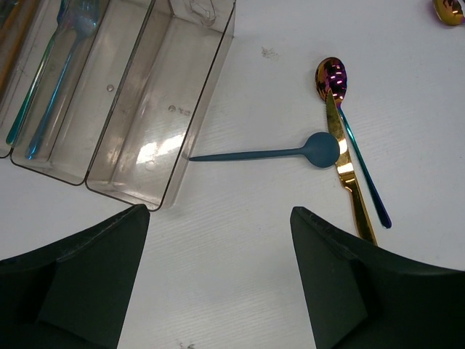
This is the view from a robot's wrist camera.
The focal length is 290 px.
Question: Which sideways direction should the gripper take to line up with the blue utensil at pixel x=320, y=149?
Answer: right

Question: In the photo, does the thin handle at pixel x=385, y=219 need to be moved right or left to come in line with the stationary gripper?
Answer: left

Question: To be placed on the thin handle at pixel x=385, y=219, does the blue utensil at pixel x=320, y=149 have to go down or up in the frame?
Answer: down

